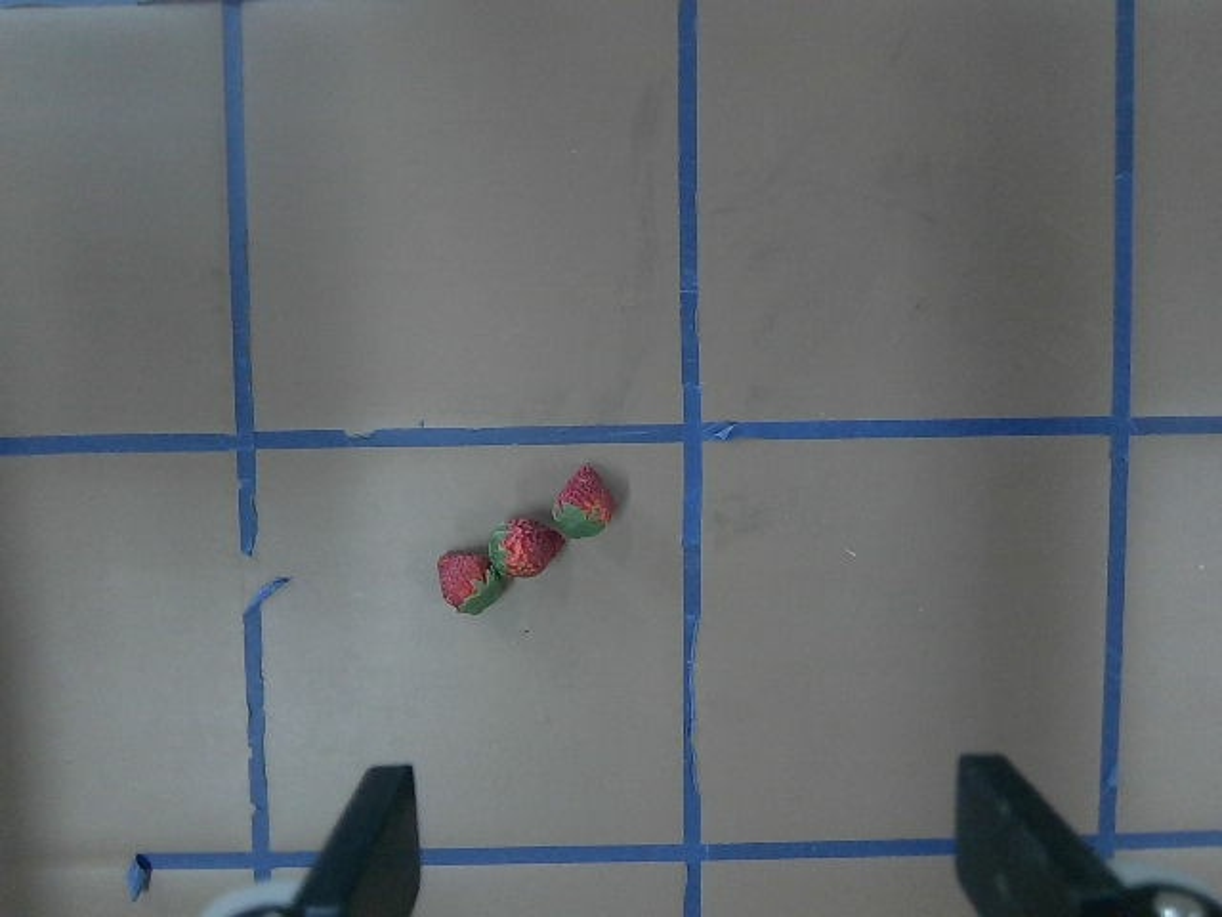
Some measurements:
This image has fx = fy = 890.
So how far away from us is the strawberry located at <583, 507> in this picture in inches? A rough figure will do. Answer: around 18 inches
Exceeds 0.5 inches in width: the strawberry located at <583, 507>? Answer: yes
